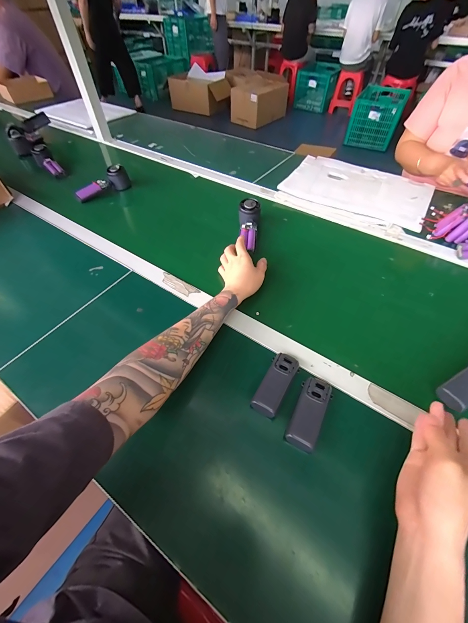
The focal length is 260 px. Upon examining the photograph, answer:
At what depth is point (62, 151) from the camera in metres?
1.197

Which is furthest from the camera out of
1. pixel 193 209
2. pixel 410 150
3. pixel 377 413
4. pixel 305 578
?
pixel 193 209

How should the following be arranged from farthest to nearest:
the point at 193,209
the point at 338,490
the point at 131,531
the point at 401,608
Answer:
the point at 193,209, the point at 131,531, the point at 338,490, the point at 401,608

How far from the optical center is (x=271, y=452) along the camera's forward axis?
0.388 meters

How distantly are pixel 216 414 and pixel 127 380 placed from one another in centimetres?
22.1

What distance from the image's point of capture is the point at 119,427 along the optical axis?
28.7 centimetres

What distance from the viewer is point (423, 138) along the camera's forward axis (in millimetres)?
911

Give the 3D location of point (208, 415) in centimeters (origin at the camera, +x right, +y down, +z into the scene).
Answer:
(-4.7, 19.1, 48.3)

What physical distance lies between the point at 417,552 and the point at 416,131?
1186 mm

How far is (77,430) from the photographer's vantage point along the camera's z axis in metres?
0.247

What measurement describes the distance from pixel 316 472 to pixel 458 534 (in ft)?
0.491

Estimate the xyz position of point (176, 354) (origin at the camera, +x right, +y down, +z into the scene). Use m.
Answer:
(-0.082, 0.061, 0.372)

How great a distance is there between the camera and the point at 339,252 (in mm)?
623

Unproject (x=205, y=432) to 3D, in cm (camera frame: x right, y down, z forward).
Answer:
(-5.1, 22.0, 47.7)

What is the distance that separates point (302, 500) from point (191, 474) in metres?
0.199

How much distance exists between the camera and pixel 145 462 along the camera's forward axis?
1.438ft

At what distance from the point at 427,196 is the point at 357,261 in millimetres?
371

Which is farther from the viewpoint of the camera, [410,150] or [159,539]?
[410,150]

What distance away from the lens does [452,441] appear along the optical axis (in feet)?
1.074

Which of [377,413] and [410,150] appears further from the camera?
[410,150]

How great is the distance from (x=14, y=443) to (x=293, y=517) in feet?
1.071

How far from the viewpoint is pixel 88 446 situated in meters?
0.243

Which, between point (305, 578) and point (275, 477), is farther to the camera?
point (275, 477)
